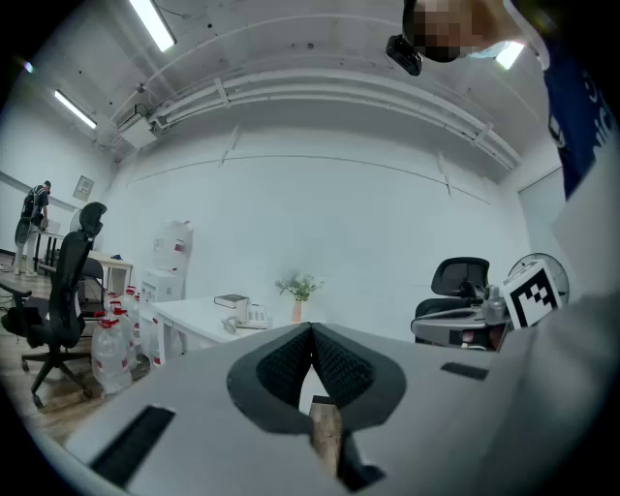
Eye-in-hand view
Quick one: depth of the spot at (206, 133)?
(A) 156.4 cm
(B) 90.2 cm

A

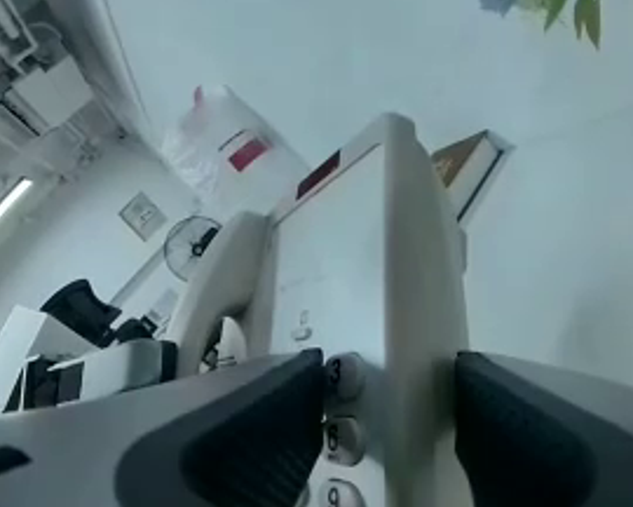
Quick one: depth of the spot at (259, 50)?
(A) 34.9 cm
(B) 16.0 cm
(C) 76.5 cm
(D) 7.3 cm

C

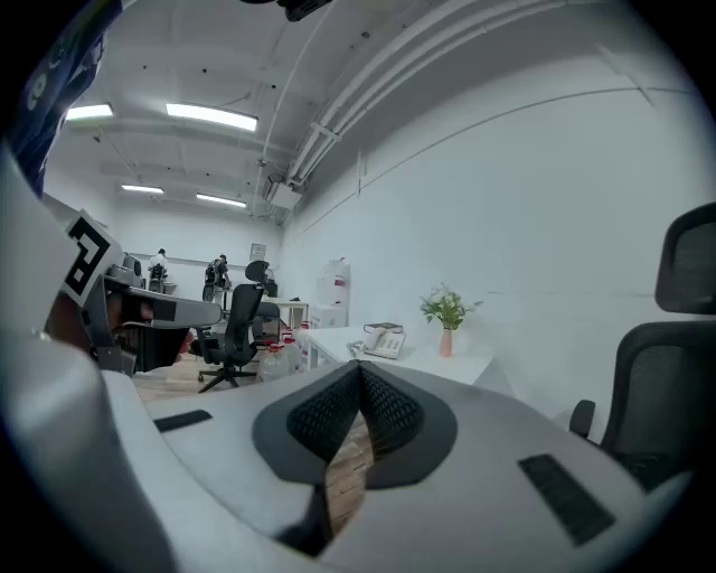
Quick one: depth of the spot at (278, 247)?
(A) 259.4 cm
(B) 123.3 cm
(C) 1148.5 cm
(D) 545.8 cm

D

